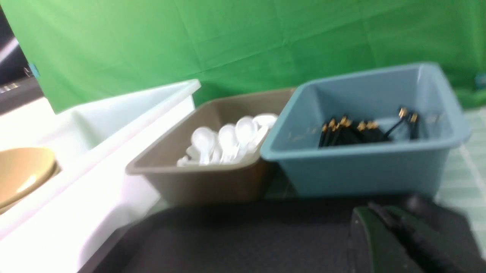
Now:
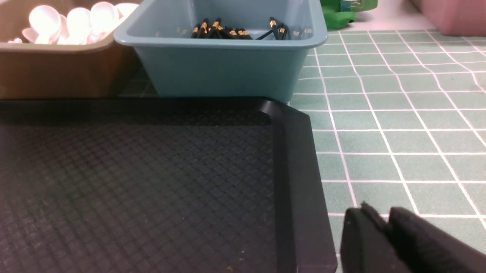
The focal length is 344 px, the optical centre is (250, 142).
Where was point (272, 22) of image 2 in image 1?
[401, 111]
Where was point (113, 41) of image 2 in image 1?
[260, 158]
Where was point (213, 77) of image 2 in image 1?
[352, 178]
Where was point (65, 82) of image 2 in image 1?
[223, 192]
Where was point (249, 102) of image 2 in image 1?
[392, 200]
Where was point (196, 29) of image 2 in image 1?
[324, 128]
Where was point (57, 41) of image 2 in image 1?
[212, 155]
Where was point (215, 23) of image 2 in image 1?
[343, 119]
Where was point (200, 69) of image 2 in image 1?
[339, 173]
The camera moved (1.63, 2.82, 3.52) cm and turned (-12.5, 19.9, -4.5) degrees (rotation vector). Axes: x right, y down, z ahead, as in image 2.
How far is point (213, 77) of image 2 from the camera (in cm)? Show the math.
In image 1: (352, 178)
Lens distortion: small
Corrected for the turn = (352, 178) rotated by (12.5, -19.9, 4.5) degrees = (229, 105)
Disparity in y = 105 - 77 = 28 px
Pixels from centre = 105 - 142 = -37 px
Depth = (focal length * move down - pixels from centre * move ahead) / disparity = (344 * 2.82 - (-37) * 3.52) / 28 = (970.08 - (-130.24)) / 28 = 1100.32 / 28 = 39.3 cm
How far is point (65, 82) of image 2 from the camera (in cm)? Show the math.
In image 1: (223, 192)
Lens distortion: small
Corrected for the turn = (223, 192) rotated by (12.5, -19.9, 4.5) degrees = (93, 109)
Disparity in x = 93 - 65 = 28 px
Pixels from centre = 93 - 250 = -157 px
Depth = (focal length * move right - pixels from centre * move ahead) / disparity = (344 * 1.63 - (-157) * 3.52) / 28 = (560.72 - (-552.64)) / 28 = 1113.36 / 28 = 39.8 cm
